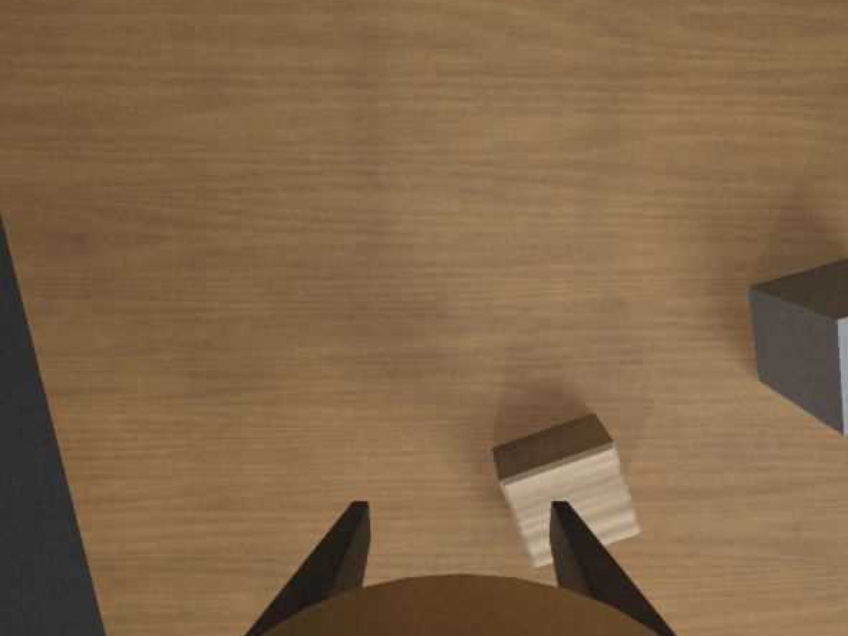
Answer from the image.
Of the block at (566,474) and the cube at (841,342), which do my fingertips lie closer to? Tell me briefly. The answer is the block.
So if I just push forward from here, do I pass within 50 millimetres of the spot at (461,506)? yes
How far is the spot at (548,26) from where the fingertips are? Roughly is fine. Tell me briefly. 142 millimetres, roughly.
